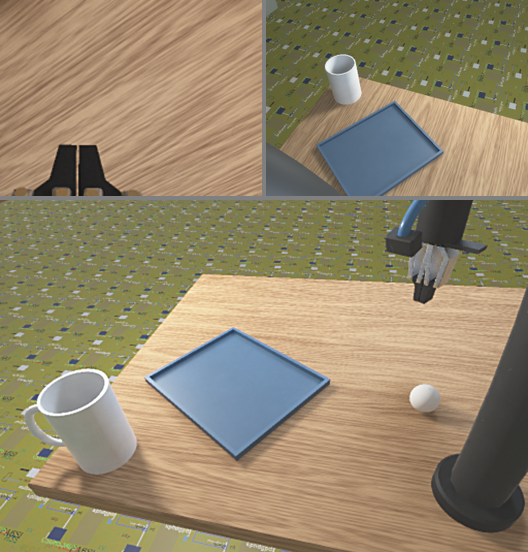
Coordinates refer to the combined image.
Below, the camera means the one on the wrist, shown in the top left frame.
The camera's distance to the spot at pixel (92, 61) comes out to 20.3 centimetres.
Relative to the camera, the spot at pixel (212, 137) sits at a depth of 26.0 centimetres.
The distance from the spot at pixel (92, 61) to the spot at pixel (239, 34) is 13.0 centimetres.
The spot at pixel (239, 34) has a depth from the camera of 22.0 centimetres.
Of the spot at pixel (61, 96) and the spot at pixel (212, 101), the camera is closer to the spot at pixel (61, 96).
